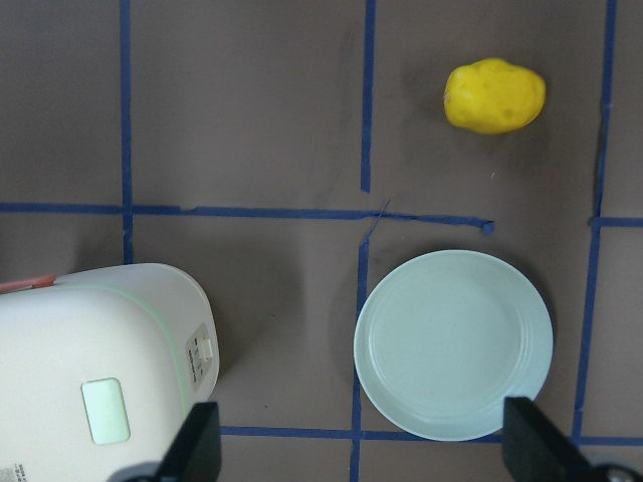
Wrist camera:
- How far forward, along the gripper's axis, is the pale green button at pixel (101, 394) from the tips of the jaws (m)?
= 0.146
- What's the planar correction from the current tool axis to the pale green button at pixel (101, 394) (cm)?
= 16.1 left and 5.8 down
